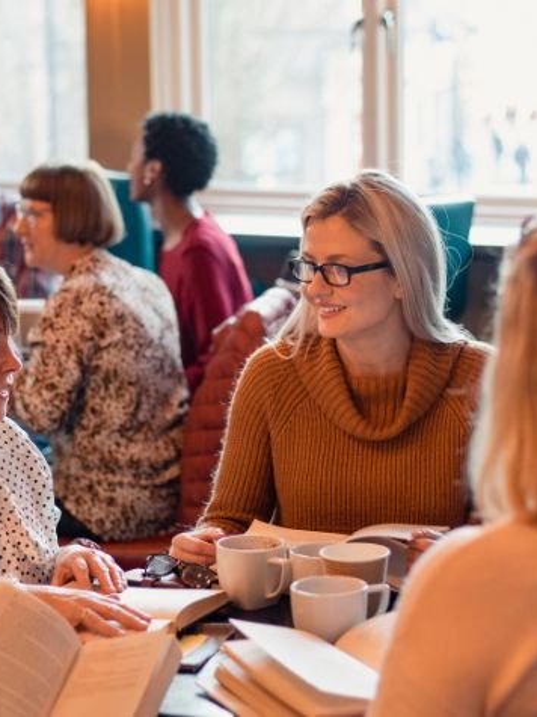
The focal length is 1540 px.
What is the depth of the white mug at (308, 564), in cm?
201.8
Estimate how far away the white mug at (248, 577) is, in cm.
200.0
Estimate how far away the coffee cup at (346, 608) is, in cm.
183.1
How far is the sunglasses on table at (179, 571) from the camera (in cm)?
217.0
